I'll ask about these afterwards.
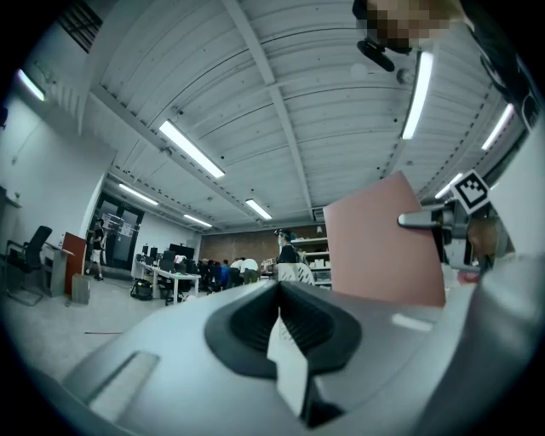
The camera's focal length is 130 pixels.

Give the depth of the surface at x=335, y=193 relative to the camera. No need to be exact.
In this image, the depth of the surface at x=335, y=193 is roughly 3.2 metres.

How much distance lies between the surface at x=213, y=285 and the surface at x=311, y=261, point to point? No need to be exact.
Going straight from the surface at x=213, y=285 to the surface at x=311, y=261 covers 3.2 metres.

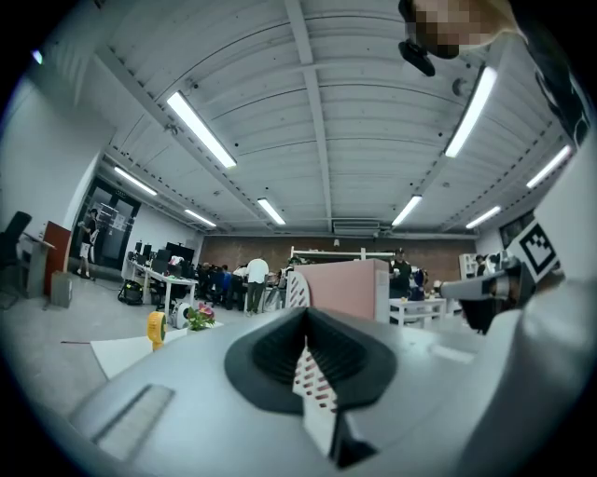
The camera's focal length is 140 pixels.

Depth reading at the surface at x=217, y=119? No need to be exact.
Seen from the camera, the surface at x=217, y=119 lies at a depth of 1.4 metres.

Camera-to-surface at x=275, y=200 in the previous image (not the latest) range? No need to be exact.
The distance between the lens and the surface at x=275, y=200 in the previous image (not the latest) is 3.6 metres.

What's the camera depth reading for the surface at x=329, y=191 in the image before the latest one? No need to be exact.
Measured from the camera, the surface at x=329, y=191 in the image before the latest one is 3.1 metres away.

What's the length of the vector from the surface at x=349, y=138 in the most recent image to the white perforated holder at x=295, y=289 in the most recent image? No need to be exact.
From the surface at x=349, y=138 in the most recent image to the white perforated holder at x=295, y=289 in the most recent image it is 2.1 metres.

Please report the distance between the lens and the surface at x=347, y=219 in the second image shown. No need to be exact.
Relative to the camera, the surface at x=347, y=219 in the second image shown sits at a depth of 3.7 metres.

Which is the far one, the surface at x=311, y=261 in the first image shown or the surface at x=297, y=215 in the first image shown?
In terms of distance to the camera, between the surface at x=311, y=261 in the first image shown and the surface at x=297, y=215 in the first image shown the larger belongs to the surface at x=297, y=215 in the first image shown.

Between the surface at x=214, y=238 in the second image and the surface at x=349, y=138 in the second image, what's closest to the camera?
Looking at the surface at x=214, y=238 in the second image and the surface at x=349, y=138 in the second image, the camera sits closer to the surface at x=349, y=138 in the second image.

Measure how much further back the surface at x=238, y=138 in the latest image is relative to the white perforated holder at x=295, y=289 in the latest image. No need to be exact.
The depth offset of the surface at x=238, y=138 in the latest image relative to the white perforated holder at x=295, y=289 in the latest image is 1.3 metres.

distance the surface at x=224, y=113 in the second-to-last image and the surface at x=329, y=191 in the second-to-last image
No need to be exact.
Straight-line distance, the surface at x=224, y=113 in the second-to-last image to the surface at x=329, y=191 in the second-to-last image: 2.8 metres.

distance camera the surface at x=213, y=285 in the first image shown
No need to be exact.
From the lens, the surface at x=213, y=285 in the first image shown is about 3.6 metres away.

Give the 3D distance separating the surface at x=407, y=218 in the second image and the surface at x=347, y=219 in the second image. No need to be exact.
The distance of the surface at x=407, y=218 in the second image from the surface at x=347, y=219 in the second image is about 1.7 metres.

